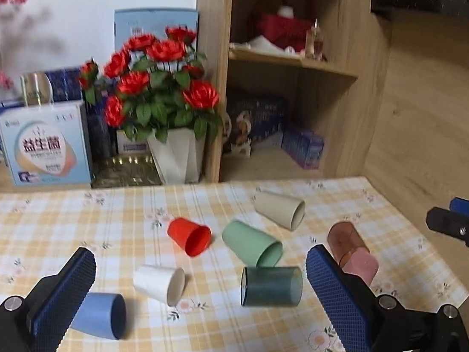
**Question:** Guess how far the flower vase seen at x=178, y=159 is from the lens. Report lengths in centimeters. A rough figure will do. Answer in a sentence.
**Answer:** The photo places the flower vase seen at x=178, y=159 at a depth of 67 centimetres.

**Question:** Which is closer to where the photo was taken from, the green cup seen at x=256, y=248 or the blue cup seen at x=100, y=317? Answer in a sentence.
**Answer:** Of the green cup seen at x=256, y=248 and the blue cup seen at x=100, y=317, the camera is closer to the blue cup.

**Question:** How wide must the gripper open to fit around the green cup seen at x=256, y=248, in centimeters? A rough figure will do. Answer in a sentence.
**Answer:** The real-world width of the green cup seen at x=256, y=248 is close to 6 centimetres.

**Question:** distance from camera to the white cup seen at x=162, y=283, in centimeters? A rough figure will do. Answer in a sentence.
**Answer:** The depth at the white cup seen at x=162, y=283 is 35 centimetres.

